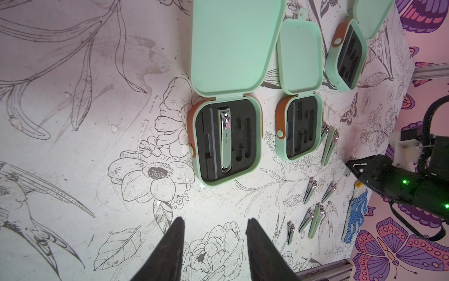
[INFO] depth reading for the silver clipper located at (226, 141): 21 centimeters
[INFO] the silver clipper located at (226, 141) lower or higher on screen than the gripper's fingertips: Higher
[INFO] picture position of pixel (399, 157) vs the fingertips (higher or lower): Higher
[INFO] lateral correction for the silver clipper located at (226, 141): Right
